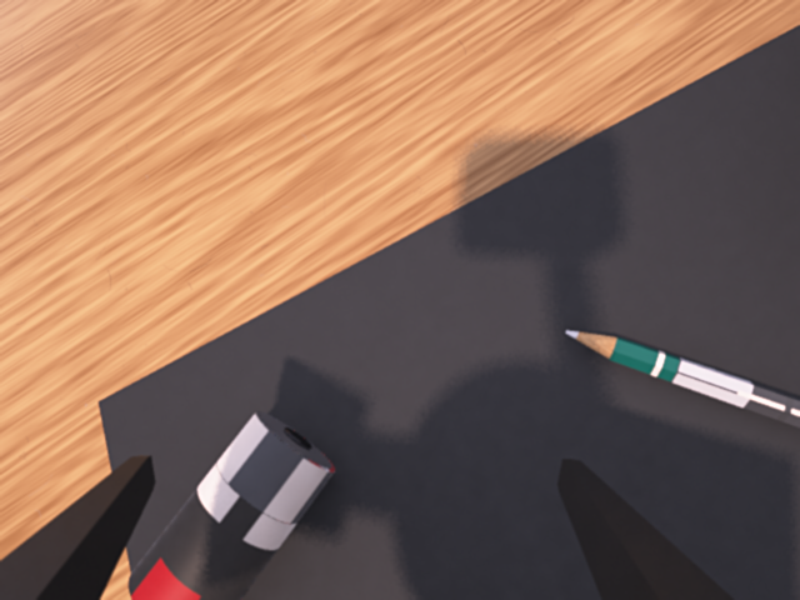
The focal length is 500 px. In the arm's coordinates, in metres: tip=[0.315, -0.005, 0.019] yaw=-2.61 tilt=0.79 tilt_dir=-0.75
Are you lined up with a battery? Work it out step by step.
Battery: pixel (235, 516)
Spot straight below the gripper: (406, 477)
Error right in the image ≈ -0.045 m
Error up in the image ≈ -0.012 m
Image right, in the arm's axes = (cos(yaw), sin(yaw)) = (cos(-2.61), sin(-2.61)) = (-0.862, -0.507)
Image up, in the arm's axes = (-sin(yaw), cos(yaw)) = (0.507, -0.862)
Move = error right × image right + error up × image up = -0.045 × (-0.862, -0.507) + (-0.012) × (0.507, -0.862) = (0.033, 0.033) m
New position = tip + move = (0.315, -0.005) + (0.033, 0.033) = (0.348, 0.028) m
Distance to move = √(0.033² + 0.033²) = 0.047 m
Lined up (within 0.02 m)? 0.047 ≥ 0.02, so no
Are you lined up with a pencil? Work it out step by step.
Pencil: pixel (695, 376)
Spot straight below the gripper: (406, 477)
Error right in the image ≈ 0.095 m
Error up in the image ≈ 0.029 m
Image right, in the arm's axes = (cos(yaw), sin(yaw)) = (cos(-2.61), sin(-2.61)) = (-0.862, -0.507)
Image up, in the arm's axes = (-sin(yaw), cos(yaw)) = (0.507, -0.862)
Move = error right × image right + error up × image up = 0.095 × (-0.862, -0.507) + 0.029 × (0.507, -0.862) = (-0.067, -0.073) m
New position = tip + move = (0.315, -0.005) + (-0.067, -0.073) = (0.248, -0.078) m
Distance to move = √((-0.067)² + (-0.073)²) = 0.099 m
Lined up (within 0.02 m)? 0.099 ≥ 0.02, so no
